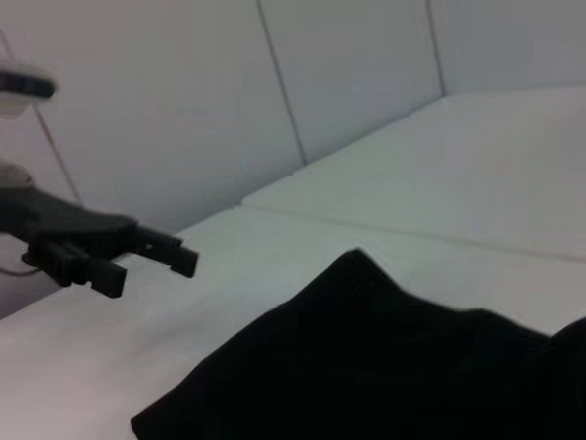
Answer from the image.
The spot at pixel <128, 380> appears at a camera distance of 0.494 metres.
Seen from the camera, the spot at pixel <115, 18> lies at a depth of 0.828 metres.
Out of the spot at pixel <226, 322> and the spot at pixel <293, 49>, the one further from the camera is the spot at pixel <293, 49>.
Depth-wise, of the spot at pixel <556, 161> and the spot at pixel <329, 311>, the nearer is the spot at pixel <329, 311>.
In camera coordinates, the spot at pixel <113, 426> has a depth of 0.434 metres.
